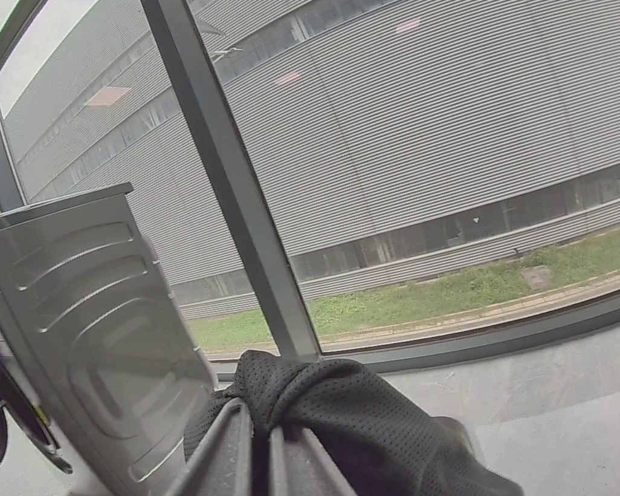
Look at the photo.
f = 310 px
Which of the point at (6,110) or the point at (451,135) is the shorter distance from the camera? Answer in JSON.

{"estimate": "point at (451,135)"}

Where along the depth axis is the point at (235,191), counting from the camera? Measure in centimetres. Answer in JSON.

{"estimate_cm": 87.9}

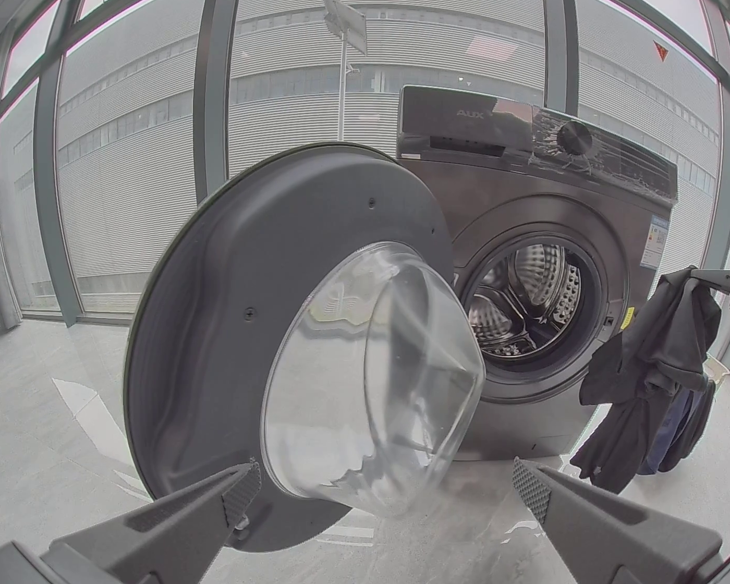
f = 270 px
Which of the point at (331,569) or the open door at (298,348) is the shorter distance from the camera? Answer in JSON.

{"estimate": "open door at (298,348)"}

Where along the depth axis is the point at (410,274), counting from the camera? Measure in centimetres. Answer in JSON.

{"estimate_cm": 25.5}

